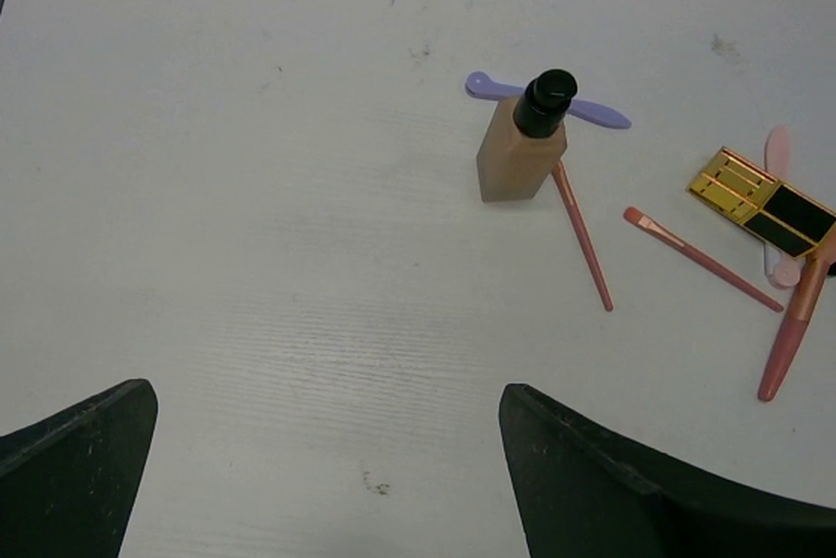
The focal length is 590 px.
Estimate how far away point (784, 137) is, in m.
0.36
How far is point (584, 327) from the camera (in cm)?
33.6
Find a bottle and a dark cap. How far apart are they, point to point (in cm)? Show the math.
Bottle: at (524, 145), depth ≈ 29.0 cm
Dark cap: at (543, 106), depth ≈ 26.6 cm
Gap across the image ≈ 1.1 cm
Depth gap = 29.0 - 26.6 = 2.4 cm
Total distance = √(gap across the image² + depth gap²) = √(1.1² + 2.4²) = 2.6 cm
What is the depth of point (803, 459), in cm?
31.9
